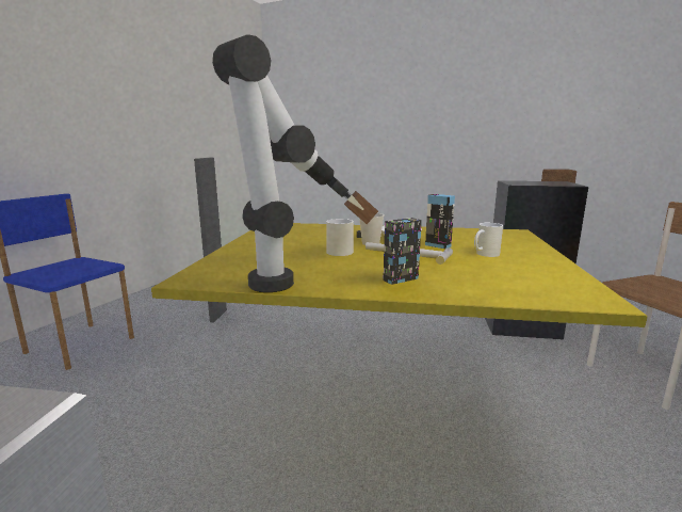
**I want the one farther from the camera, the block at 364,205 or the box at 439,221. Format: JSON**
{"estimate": "box"}

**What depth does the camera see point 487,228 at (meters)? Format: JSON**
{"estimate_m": 1.30}

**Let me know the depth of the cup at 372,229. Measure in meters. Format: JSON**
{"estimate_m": 1.43}

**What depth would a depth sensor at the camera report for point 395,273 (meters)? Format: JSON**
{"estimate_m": 1.06}

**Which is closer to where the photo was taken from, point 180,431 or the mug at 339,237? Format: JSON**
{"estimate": "mug at 339,237"}

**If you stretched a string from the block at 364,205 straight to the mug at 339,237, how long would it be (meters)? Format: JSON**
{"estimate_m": 0.16}

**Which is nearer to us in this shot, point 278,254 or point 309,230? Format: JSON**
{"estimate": "point 278,254"}

